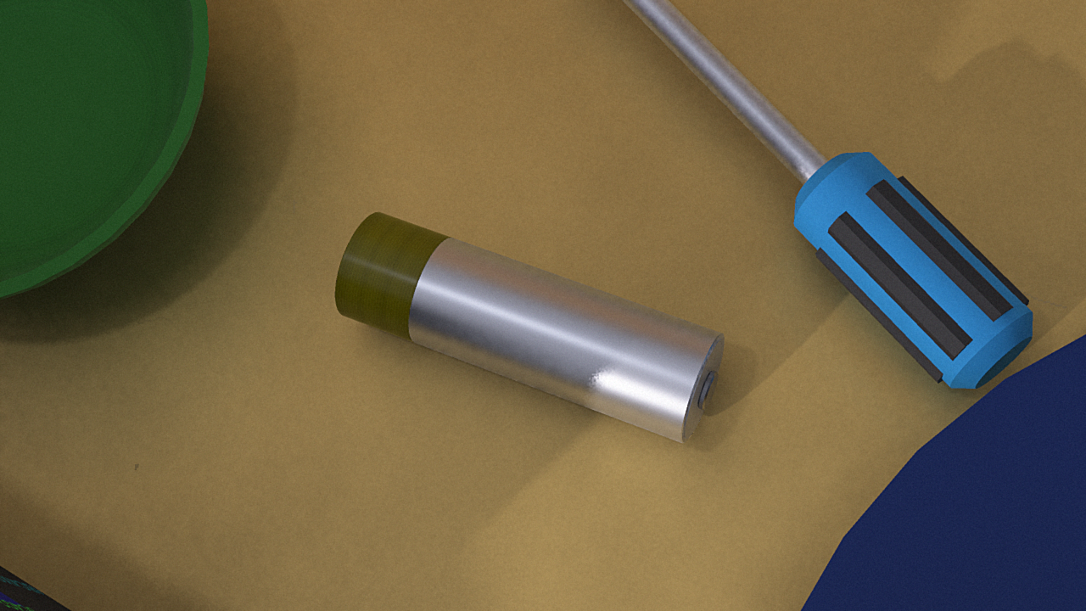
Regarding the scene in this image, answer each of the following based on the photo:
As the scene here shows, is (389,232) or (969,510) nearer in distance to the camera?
(969,510)

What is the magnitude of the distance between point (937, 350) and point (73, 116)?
181mm

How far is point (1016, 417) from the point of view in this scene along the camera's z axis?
0.876ft

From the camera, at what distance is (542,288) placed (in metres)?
0.290

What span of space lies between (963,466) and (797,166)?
65 millimetres

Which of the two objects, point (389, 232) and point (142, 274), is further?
point (142, 274)

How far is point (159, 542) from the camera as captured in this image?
1.010 ft

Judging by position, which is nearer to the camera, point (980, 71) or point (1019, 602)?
point (1019, 602)

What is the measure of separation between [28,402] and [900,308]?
17.0 cm

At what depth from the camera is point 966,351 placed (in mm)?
276

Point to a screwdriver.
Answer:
[875, 232]

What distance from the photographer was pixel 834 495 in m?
0.291

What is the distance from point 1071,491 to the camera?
269 mm

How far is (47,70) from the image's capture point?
34.0 centimetres

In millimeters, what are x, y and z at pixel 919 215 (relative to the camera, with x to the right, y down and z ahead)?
(66, -16, 284)

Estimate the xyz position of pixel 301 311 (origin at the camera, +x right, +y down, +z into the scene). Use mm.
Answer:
(-47, 1, 318)

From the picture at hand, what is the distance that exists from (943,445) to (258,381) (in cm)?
13.1

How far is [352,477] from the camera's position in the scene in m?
0.306
